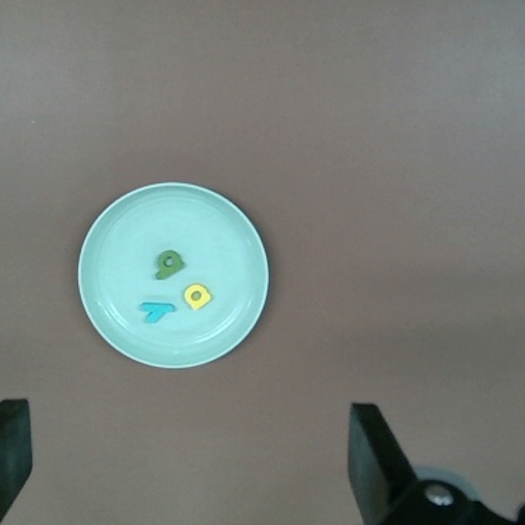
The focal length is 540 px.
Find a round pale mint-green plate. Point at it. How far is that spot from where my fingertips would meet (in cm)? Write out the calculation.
Where the fingertips would meet: pixel (194, 415), depth: about 16.4 cm
Round pale mint-green plate: pixel (188, 219), depth: about 57.7 cm
Ahead = object depth - fingertip depth = 57.7 - 16.4 = 41.3 cm
Right of the fingertips: about -3.4 cm
Down from the fingertips: about -5.8 cm
Straight-line distance = sqrt(ahead^2 + right^2 + down^2) = sqrt(41.3^2 + (-3.4)^2 + (-5.8)^2) = 41.8 cm
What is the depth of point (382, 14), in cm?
55.9
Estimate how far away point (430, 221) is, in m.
0.586
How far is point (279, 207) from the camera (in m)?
0.583
